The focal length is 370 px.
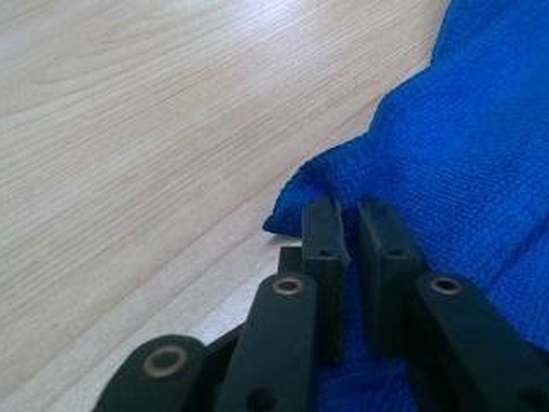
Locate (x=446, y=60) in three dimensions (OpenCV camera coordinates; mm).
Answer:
(56, -47, 117)

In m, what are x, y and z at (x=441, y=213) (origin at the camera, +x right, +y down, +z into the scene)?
(0.042, 0.002, 0.090)

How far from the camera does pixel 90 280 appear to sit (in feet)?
0.39

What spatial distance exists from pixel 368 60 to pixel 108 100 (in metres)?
0.10

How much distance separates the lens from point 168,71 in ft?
0.51

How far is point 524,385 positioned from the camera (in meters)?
0.04

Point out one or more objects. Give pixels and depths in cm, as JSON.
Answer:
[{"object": "cloth", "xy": [536, 146], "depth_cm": 9.1}]

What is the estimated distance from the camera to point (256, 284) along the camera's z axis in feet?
0.37

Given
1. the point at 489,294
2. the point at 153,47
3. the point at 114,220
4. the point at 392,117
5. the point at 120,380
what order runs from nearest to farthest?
1. the point at 120,380
2. the point at 489,294
3. the point at 392,117
4. the point at 114,220
5. the point at 153,47

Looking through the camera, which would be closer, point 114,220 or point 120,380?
point 120,380

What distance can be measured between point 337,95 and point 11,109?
12.8cm

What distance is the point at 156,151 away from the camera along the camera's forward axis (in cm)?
13.8

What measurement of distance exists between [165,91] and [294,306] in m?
0.11

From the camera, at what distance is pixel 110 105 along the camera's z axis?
15.0cm

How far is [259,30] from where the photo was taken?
15.8cm

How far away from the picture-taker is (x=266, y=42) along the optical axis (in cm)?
15.5

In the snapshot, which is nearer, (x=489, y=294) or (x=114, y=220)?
(x=489, y=294)

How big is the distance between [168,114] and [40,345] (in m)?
0.09
